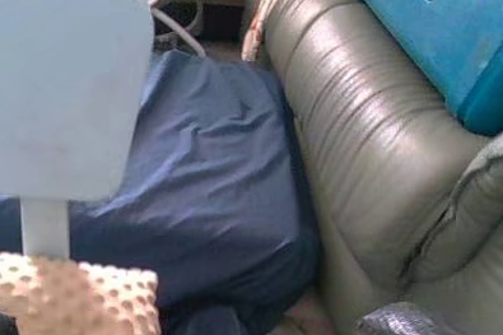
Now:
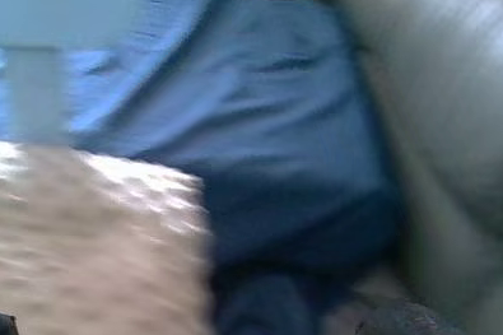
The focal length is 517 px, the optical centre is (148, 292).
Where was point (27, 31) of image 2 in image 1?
[36, 192]
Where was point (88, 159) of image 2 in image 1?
[82, 274]
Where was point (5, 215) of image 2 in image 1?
[30, 325]
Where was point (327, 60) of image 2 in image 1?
[265, 124]
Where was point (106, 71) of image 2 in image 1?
hidden
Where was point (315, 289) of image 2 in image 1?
[252, 316]
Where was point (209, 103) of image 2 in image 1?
[166, 166]
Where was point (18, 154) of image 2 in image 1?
[32, 271]
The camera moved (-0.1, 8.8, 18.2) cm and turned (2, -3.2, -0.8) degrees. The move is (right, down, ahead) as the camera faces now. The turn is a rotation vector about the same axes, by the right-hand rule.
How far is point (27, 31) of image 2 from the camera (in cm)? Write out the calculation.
Same point in image 1: (36, 192)
Lens distortion: small
Without the rotation = (36, 192) rotated by (-2, 3.2, 0.8) degrees = (68, 210)
Disparity in y = 210 - 31 = 179 px
Pixels from centre = 210 - 292 = -82 px
Depth = (focal length * move down - pixels from centre * move ahead) / disparity = (517 * 8.8 - (-82) * 18.2) / 179 = (4549.6 - (-1492.4)) / 179 = 6042 / 179 = 33.8 cm
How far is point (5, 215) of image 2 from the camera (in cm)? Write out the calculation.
Same point in image 1: (30, 325)
Lens distortion: small
Without the rotation = (30, 325) rotated by (-2, 3.2, 0.8) degrees = (59, 341)
Disparity in y = 341 - 215 = 126 px
Pixels from centre = 341 - 292 = 49 px
Depth = (focal length * move down - pixels from centre * move ahead) / disparity = (517 * 8.8 - 49 * 18.2) / 126 = (4549.6 - 891.8) / 126 = 3657.8 / 126 = 29.0 cm
